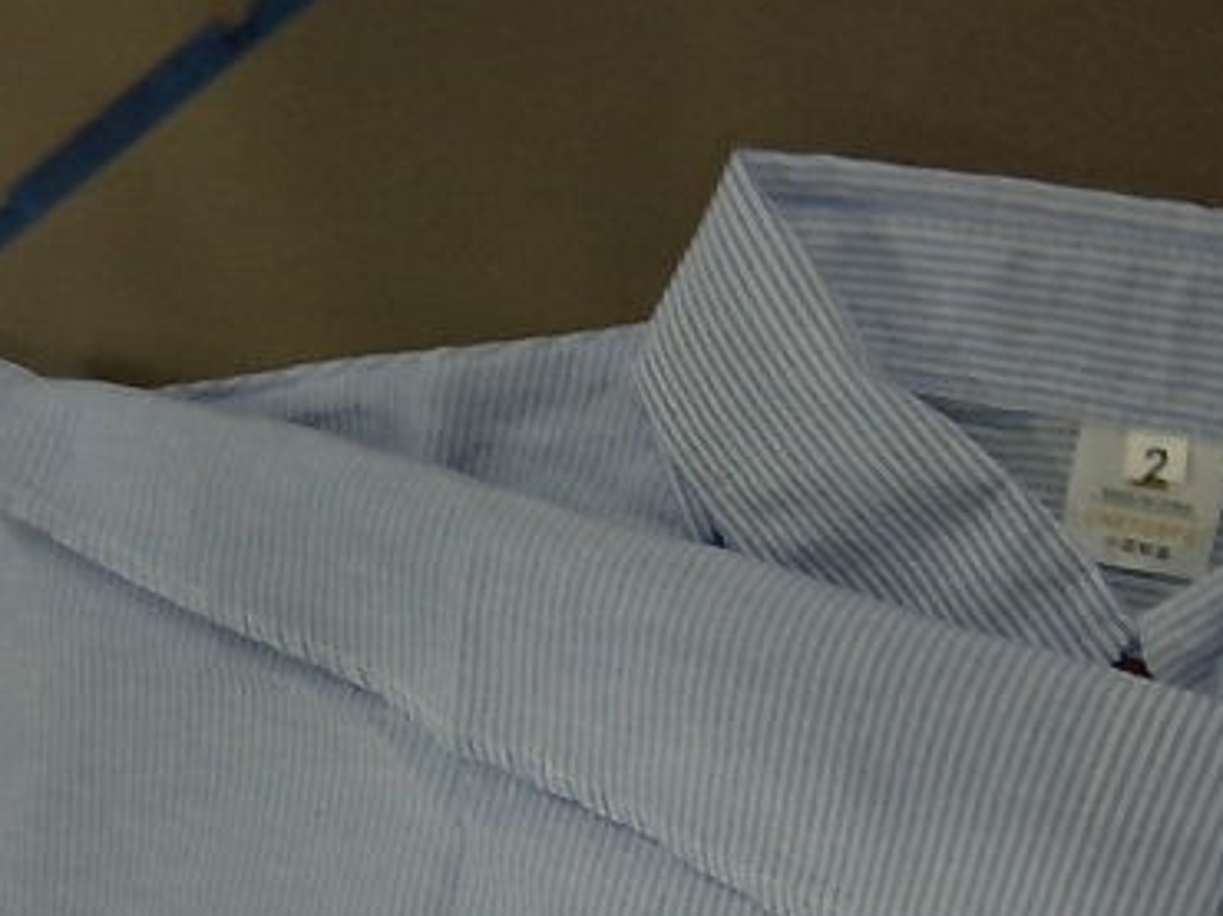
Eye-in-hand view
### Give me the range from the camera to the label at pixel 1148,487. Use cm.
Around 25.9 centimetres

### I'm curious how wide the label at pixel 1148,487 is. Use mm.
Around 25 millimetres

